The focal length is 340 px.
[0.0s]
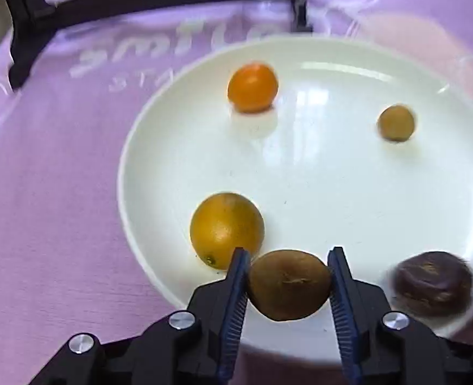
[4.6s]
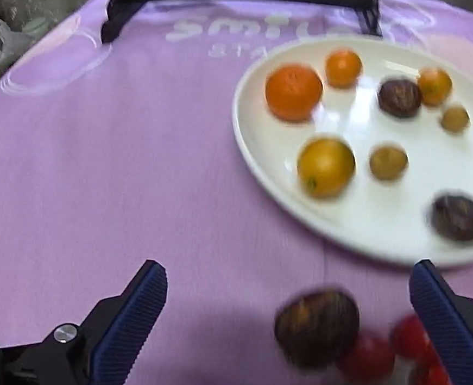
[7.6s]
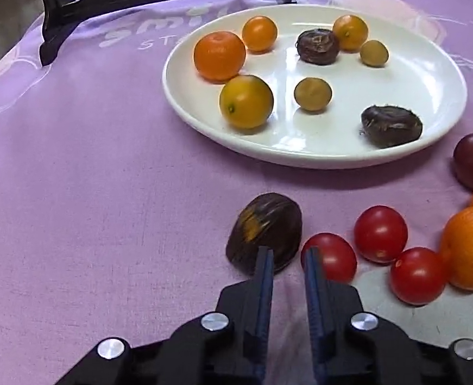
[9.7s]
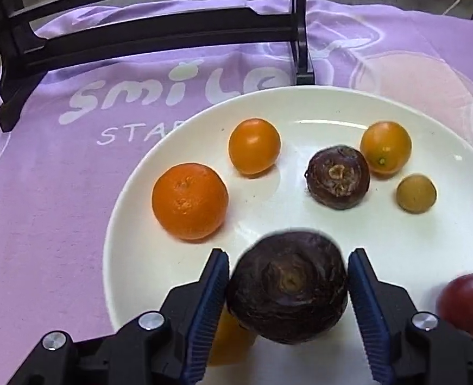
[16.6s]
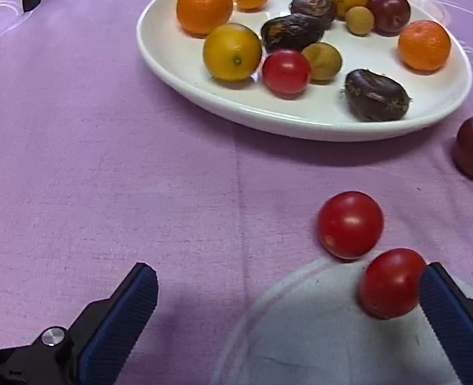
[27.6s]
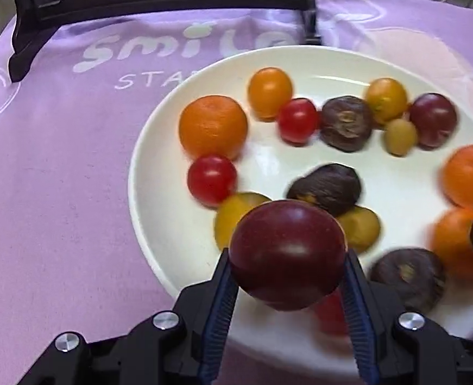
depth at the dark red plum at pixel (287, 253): 9.5 cm
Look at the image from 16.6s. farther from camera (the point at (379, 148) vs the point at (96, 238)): The point at (379, 148)
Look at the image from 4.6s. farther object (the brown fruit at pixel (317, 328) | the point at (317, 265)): The point at (317, 265)
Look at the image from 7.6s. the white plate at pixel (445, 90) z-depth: 23.3 cm
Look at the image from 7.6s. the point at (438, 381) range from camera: 5.7 cm
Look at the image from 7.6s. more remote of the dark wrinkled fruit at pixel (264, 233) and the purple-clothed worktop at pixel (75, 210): The purple-clothed worktop
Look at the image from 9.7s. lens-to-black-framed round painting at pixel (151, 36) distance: 32.5 cm
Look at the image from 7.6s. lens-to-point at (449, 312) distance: 14.5 cm
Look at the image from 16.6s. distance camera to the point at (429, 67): 21.4 cm
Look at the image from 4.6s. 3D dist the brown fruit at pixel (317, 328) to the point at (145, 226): 13.0 cm
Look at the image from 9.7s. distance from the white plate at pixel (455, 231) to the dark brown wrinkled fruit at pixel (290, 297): 15.5 cm
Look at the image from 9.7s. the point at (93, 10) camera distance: 45.1 cm
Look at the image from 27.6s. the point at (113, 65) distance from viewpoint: 30.1 cm
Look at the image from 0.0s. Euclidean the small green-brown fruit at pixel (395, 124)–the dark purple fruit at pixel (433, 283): 12.2 cm
